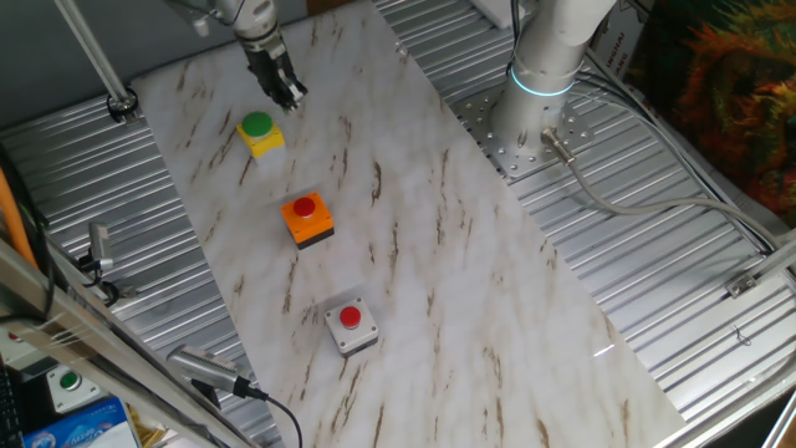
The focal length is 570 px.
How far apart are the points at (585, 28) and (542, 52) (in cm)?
8.2
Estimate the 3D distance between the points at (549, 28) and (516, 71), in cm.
13.7
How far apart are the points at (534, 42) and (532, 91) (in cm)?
10.7
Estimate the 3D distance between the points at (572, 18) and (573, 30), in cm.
3.5
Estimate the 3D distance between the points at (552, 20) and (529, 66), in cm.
12.0
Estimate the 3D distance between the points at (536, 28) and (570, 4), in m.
0.101
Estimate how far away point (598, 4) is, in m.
0.914
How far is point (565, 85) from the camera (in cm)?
108.3
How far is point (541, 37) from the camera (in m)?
0.988
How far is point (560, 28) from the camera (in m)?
0.944
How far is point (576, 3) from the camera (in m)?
0.891
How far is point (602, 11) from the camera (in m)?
0.937
